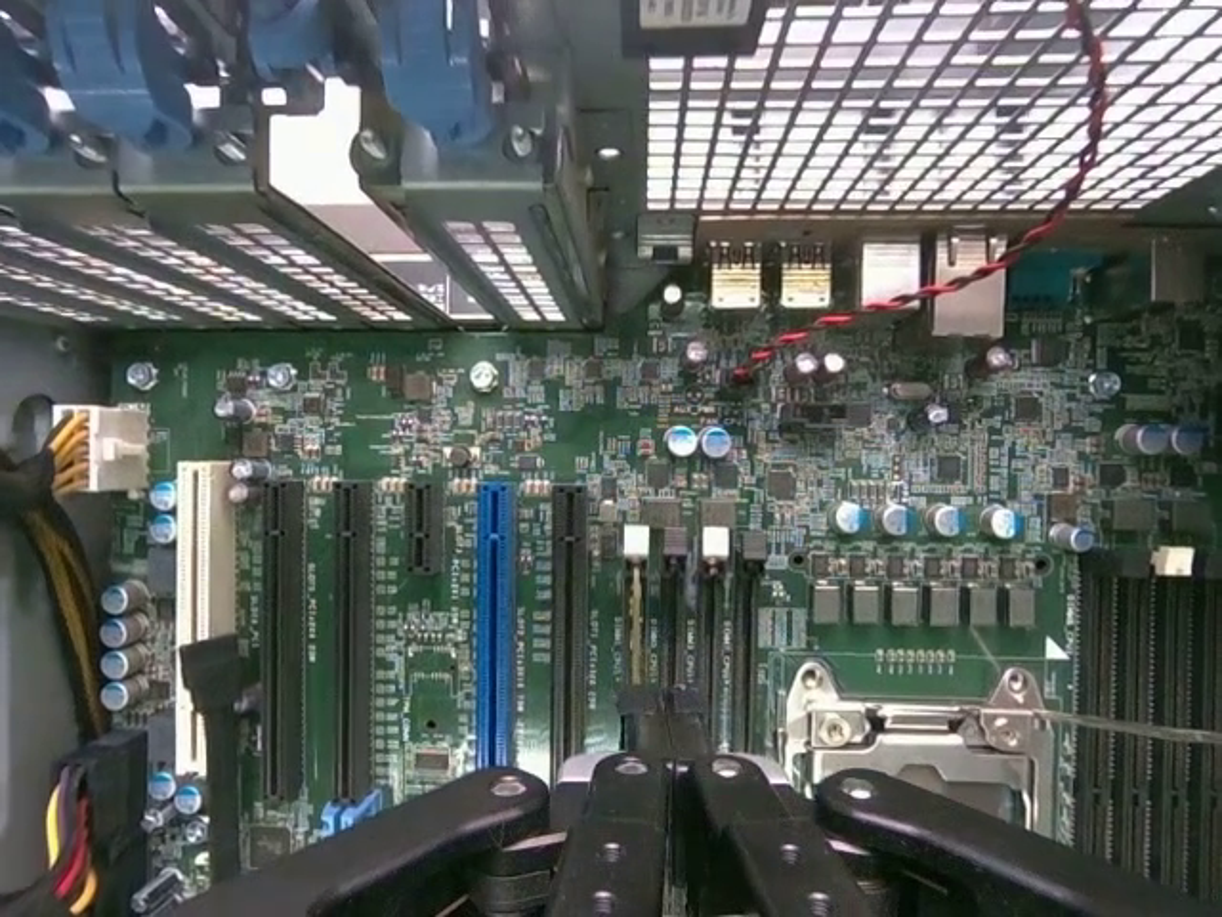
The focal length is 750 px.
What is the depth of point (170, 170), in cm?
10.5
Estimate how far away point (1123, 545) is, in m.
0.20
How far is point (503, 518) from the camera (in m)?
0.20
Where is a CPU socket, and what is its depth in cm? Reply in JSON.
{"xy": [917, 717], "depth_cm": 20.4}
